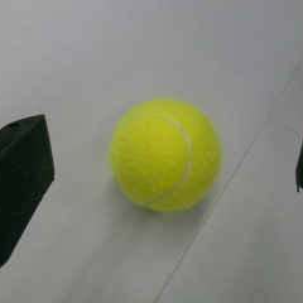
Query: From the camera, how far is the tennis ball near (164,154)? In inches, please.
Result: 5.3 inches.
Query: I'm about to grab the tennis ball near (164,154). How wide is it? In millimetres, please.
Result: 62 millimetres.
